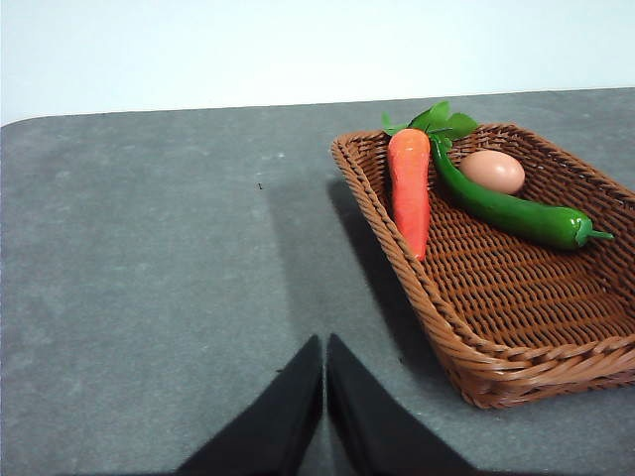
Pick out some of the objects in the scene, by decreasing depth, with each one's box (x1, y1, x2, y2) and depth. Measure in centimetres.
1. brown egg: [459, 150, 525, 194]; 40.2 cm
2. orange carrot: [388, 128, 431, 261]; 38.5 cm
3. brown wicker basket: [331, 124, 635, 408]; 29.0 cm

